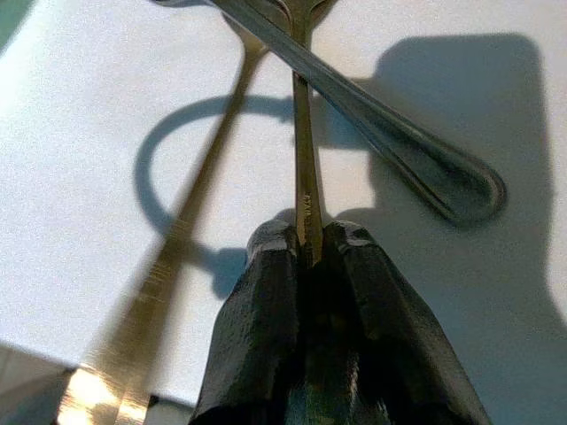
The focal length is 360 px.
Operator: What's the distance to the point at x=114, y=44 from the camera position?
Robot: 131mm
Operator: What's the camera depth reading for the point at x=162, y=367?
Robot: 96mm
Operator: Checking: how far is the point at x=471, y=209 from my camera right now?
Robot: 101mm
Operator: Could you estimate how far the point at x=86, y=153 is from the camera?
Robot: 121mm
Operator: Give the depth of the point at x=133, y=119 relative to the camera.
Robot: 121mm
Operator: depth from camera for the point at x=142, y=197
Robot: 112mm
